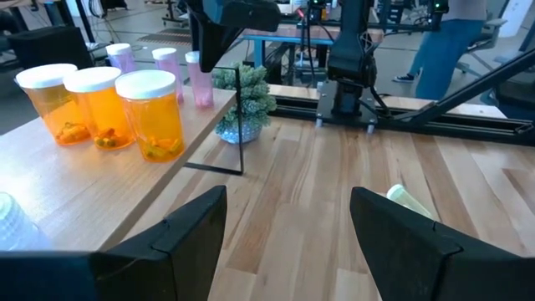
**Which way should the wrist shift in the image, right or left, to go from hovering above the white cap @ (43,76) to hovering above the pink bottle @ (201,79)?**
Right

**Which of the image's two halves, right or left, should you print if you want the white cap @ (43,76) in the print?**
Left

